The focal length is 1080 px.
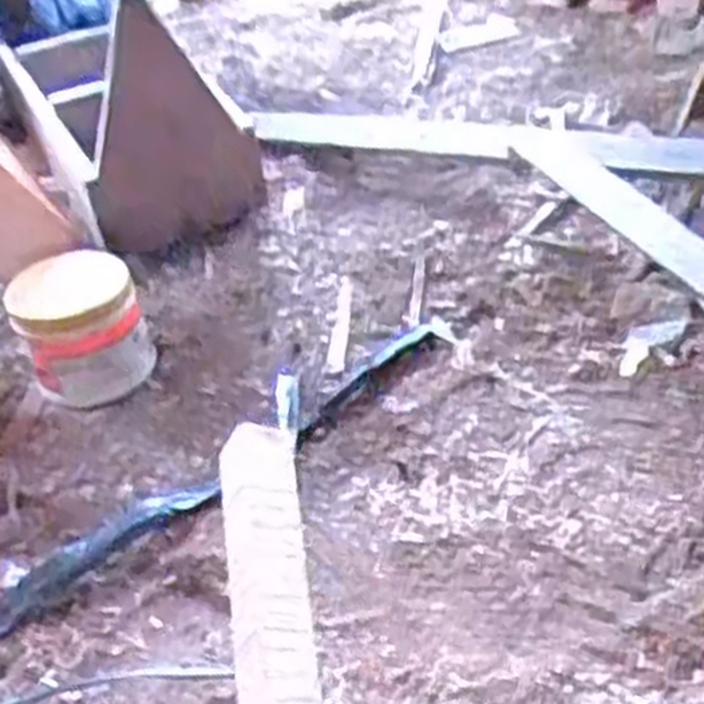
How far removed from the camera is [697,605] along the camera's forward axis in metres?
0.668

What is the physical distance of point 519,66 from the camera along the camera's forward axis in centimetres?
122.8

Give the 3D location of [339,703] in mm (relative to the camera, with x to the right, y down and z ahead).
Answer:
(-7, 217, 667)

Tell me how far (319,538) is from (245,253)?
0.369m

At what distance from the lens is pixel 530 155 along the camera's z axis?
100.1cm

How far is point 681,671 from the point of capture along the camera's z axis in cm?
63.8

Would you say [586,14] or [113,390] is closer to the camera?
[113,390]

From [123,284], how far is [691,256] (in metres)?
0.457

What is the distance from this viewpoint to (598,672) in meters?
0.646

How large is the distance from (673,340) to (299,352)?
0.320m

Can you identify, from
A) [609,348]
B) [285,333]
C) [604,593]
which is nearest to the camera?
[604,593]

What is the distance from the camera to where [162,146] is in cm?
102.9

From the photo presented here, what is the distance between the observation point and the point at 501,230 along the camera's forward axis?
3.324 ft

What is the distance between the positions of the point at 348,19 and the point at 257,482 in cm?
101.5

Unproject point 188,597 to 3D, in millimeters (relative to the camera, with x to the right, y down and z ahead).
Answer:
(-112, 170, 759)

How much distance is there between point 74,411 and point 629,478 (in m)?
0.461

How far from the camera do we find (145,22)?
3.199 ft

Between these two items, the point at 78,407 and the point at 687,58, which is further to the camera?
the point at 687,58

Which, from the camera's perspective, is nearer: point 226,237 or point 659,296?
point 659,296

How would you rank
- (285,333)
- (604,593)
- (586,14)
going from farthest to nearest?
(586,14)
(285,333)
(604,593)

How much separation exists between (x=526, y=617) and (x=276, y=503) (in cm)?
24.0

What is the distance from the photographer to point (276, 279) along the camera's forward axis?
1.026 m

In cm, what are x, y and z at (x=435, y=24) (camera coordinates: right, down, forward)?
(10.6, -40.9, 134.9)
